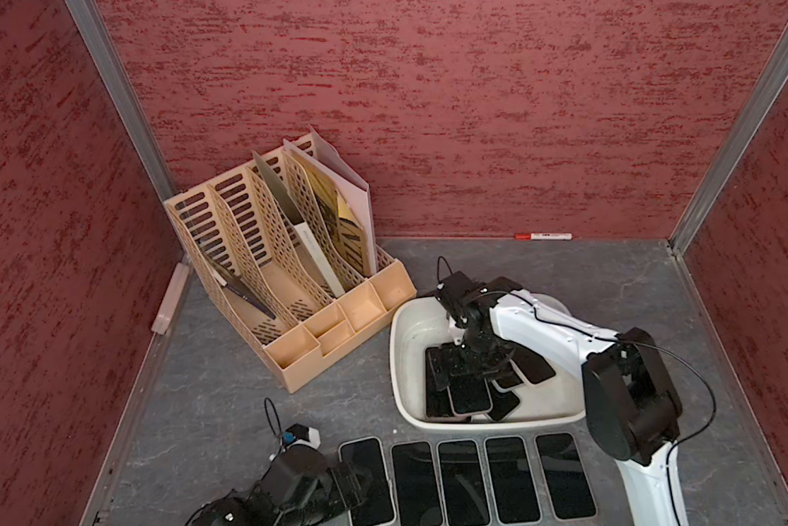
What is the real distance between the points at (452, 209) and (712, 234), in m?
0.587
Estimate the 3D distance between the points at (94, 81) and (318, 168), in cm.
41.7
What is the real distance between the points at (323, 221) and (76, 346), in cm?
48.5
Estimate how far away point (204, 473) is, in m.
0.881
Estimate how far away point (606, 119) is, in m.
1.024
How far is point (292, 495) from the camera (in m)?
0.649
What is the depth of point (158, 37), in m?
0.895
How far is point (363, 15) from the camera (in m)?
0.865
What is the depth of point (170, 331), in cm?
108.5
